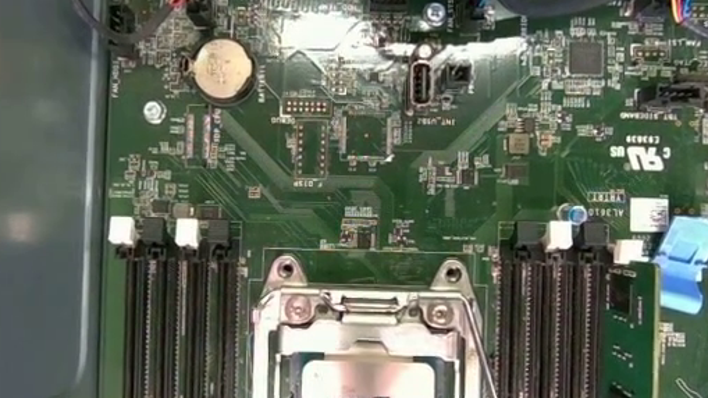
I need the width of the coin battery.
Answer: 20 millimetres or so.
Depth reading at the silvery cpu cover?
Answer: The depth is 179 millimetres.
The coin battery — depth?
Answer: Roughly 182 millimetres from the viewpoint.
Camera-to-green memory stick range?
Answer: Close to 163 millimetres.
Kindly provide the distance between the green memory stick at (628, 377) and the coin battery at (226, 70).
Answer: My estimate is 157 millimetres.
